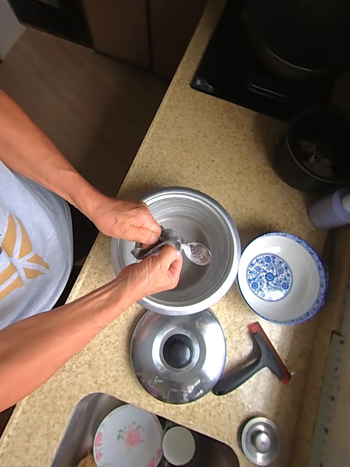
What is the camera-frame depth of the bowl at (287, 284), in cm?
51.7
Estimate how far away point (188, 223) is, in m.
0.434
